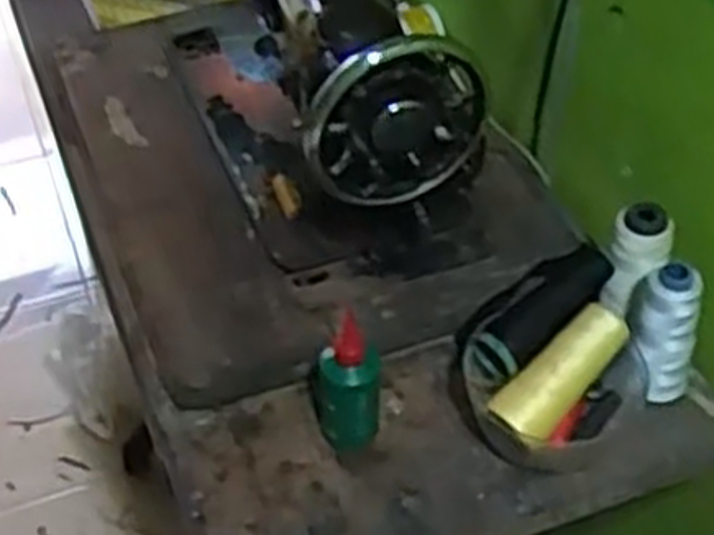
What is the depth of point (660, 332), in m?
0.798
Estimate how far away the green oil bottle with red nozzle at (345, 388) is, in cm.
82.2
